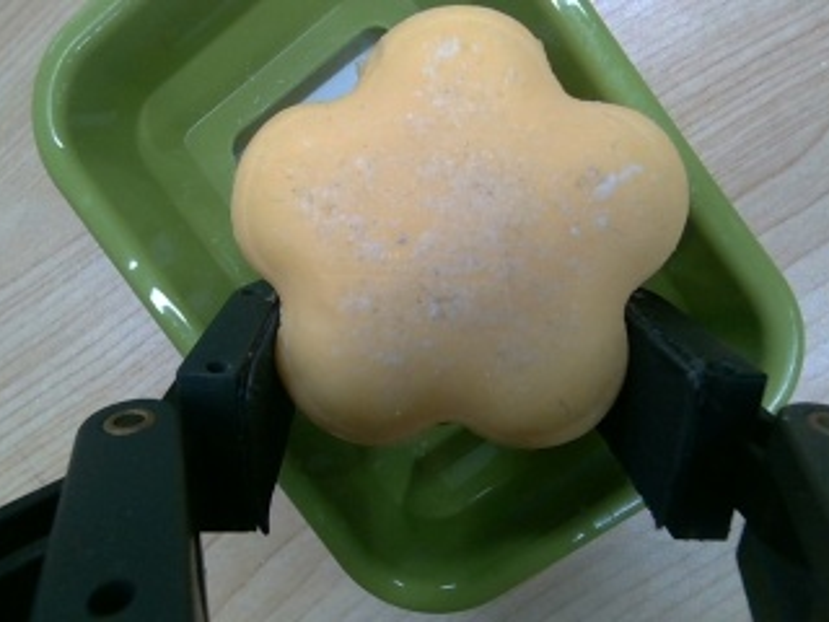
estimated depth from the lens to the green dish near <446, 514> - 12.3 centimetres
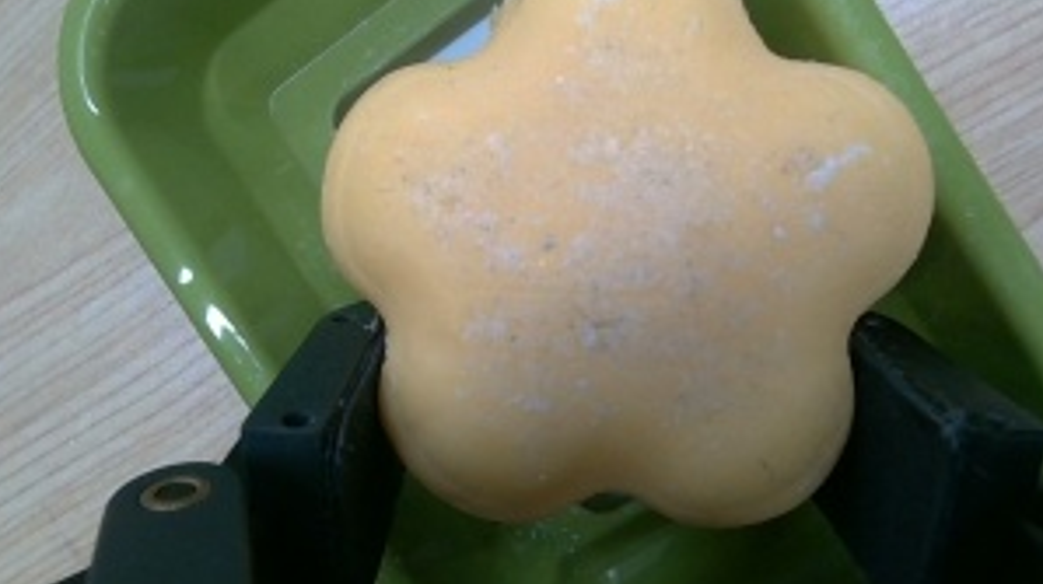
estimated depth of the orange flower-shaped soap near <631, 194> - 7.0 centimetres
